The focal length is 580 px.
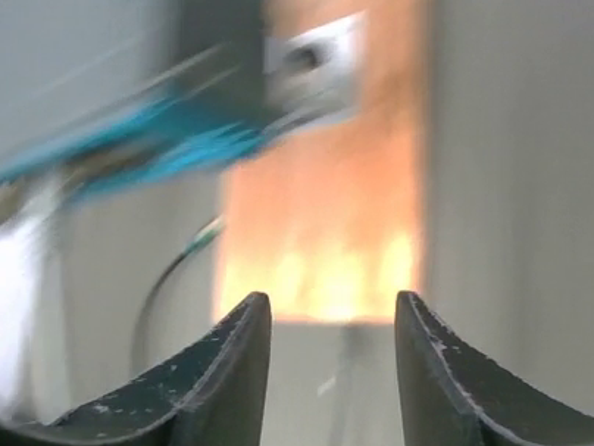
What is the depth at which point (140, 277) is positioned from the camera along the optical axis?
2.260ft

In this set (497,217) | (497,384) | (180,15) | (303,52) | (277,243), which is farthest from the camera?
(277,243)

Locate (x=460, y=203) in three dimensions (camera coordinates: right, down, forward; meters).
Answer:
(0.126, -0.015, 0.434)

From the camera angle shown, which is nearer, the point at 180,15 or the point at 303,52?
the point at 180,15

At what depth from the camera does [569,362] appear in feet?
1.200

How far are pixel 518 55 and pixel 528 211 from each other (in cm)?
11.9

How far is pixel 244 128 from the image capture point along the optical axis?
15.8cm

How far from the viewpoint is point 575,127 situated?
384mm

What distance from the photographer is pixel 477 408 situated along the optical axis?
7.5cm

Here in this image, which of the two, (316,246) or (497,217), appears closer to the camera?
(497,217)

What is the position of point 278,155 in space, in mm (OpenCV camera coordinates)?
(-16, -64, 554)

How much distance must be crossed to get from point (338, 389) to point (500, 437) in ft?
1.445

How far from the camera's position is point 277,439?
521 millimetres

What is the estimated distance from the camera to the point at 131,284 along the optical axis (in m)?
0.700

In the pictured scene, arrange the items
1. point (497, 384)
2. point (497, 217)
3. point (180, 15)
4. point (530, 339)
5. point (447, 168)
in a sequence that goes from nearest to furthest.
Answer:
point (497, 384) → point (180, 15) → point (530, 339) → point (497, 217) → point (447, 168)

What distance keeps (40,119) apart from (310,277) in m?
0.346

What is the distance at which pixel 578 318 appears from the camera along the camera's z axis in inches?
14.41

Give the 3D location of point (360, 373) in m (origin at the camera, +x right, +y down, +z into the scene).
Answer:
(0.053, 0.123, 0.471)

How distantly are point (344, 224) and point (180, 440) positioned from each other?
16.84 inches

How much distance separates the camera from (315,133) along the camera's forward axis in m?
0.526

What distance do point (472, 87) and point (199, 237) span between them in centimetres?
32.8

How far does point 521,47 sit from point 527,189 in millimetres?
109

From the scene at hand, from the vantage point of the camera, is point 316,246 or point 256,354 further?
point 316,246
